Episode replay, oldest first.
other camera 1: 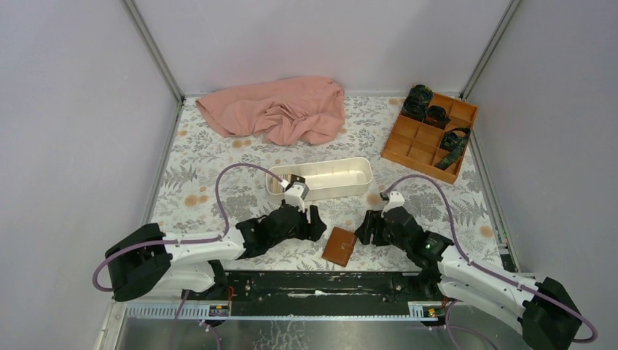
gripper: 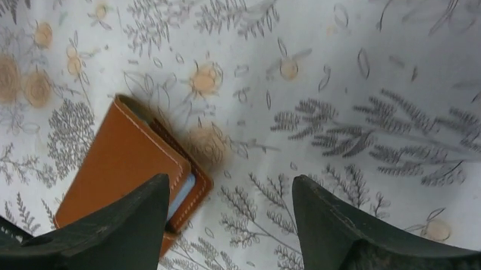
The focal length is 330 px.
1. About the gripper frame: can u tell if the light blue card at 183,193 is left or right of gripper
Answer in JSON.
{"estimate": "left"}
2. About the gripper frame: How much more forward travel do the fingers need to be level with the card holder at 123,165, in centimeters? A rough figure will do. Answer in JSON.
{"estimate_cm": 3}
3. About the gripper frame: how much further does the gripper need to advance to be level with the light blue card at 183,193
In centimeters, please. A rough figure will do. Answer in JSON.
{"estimate_cm": 1}
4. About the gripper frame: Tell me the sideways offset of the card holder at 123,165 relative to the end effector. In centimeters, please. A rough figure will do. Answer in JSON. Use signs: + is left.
{"left_cm": 6}
